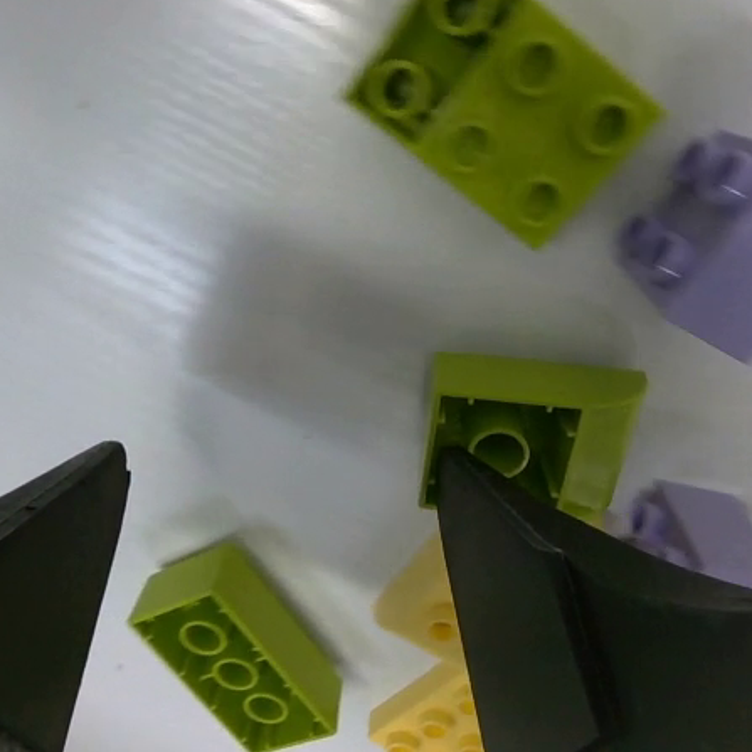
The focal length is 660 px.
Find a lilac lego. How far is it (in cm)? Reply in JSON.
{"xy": [695, 529], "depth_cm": 14.8}
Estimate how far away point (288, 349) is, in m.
0.163
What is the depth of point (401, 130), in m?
0.118
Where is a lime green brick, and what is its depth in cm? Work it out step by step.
Position in the image: (481, 83)
Edges: (403, 18), (603, 180)
Size in the image = √((603 - 403)² + (180 - 18)²) = 257 px
Real size ≈ 4.5 cm
Distance = focal length × real size / size in the image = 660 × 4.5 / 257 = 11.6 cm
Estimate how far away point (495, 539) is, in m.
0.103
